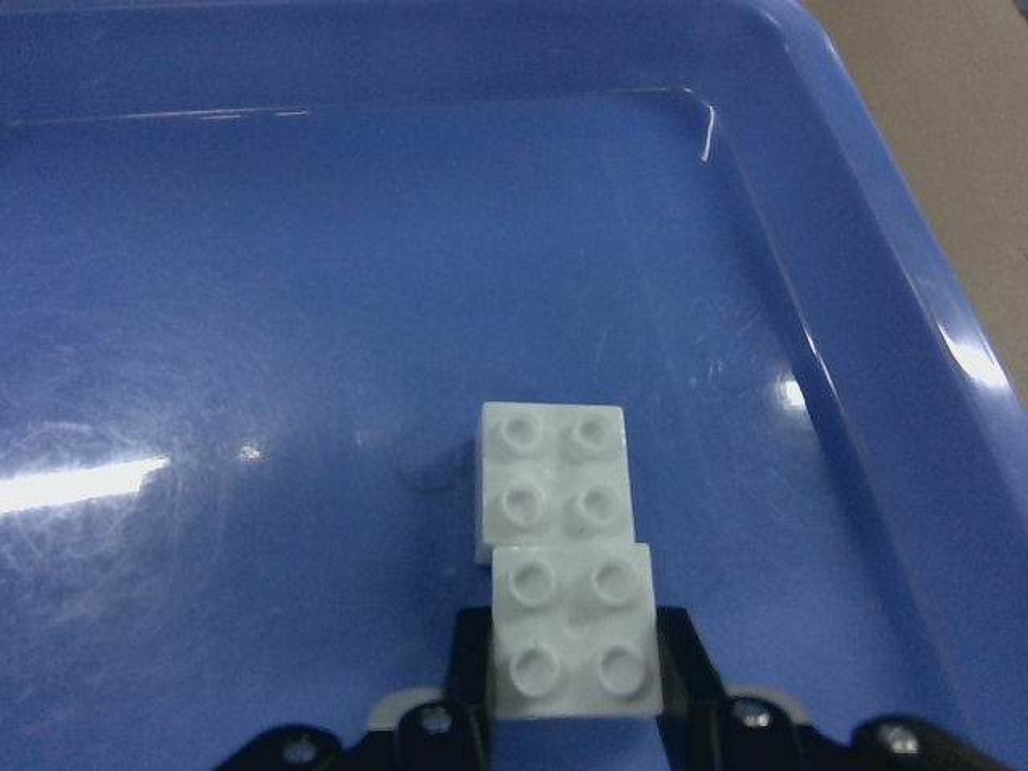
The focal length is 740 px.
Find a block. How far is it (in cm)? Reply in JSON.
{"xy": [572, 606], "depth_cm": 14.4}
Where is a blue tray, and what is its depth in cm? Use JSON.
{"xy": [305, 232], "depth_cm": 20.0}
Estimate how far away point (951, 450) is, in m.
0.169
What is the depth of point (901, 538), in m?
0.179
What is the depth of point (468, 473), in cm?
17.6
